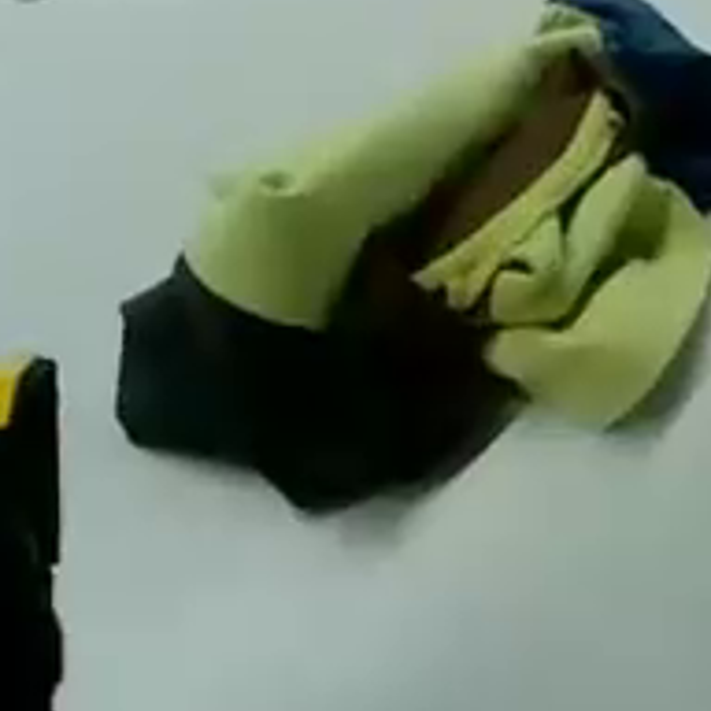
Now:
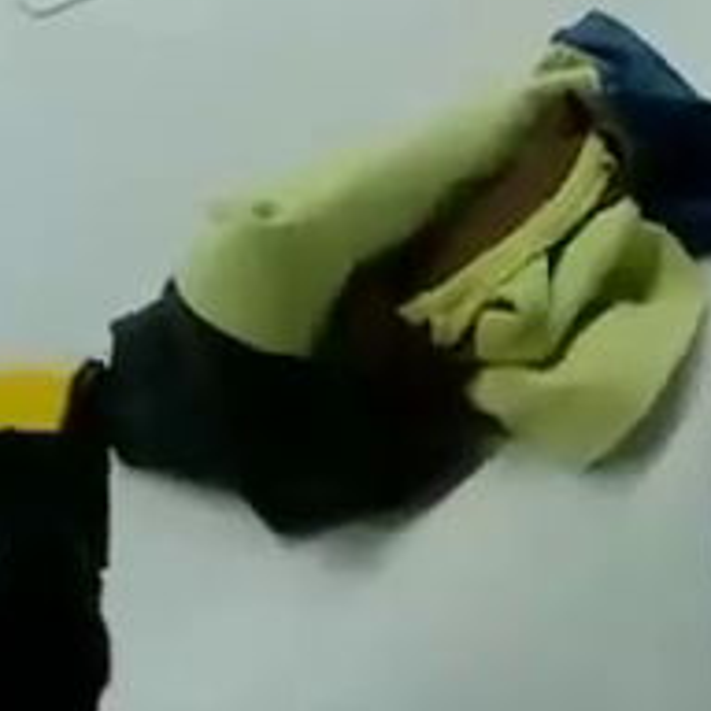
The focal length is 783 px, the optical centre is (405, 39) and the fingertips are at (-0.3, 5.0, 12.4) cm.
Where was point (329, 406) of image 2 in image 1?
[344, 376]
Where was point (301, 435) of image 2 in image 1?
[317, 407]
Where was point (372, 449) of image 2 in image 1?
[388, 418]
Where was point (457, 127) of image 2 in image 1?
[461, 89]
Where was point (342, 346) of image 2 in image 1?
[358, 314]
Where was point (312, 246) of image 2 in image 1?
[324, 215]
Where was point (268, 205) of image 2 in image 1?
[279, 176]
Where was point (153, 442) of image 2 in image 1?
[162, 421]
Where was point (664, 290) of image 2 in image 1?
[674, 247]
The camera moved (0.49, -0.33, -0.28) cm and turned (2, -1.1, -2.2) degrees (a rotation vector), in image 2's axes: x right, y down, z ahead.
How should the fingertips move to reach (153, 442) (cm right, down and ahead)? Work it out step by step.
Same point in image 1: (162, 421)
Lens distortion: too large to triangulate
Estimated depth ≈ 21.8 cm
Right of the camera ≈ -8.1 cm
Down from the camera ≈ 12.9 cm
From the fingertips = (right, down, depth) − fingertips = (-8.1, 12.9, 21.8) − (-0.3, 5.0, 12.4) = (-7.8, 7.9, 9.4) cm
Would closing now pinch that exact spot? no
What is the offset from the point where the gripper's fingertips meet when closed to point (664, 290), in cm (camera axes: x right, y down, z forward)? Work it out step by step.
Same point in image 1: (674, 247)
Lens distortion: too large to triangulate
Estimated depth ≈ 27.7 cm
Right of the camera ≈ 9.9 cm
Down from the camera ≈ 9.6 cm
From the fingertips = (right, down, depth) − fingertips = (9.9, 9.6, 27.7) − (-0.3, 5.0, 12.4) = (10.2, 4.6, 15.3) cm
Would closing now pinch that exact spot? no
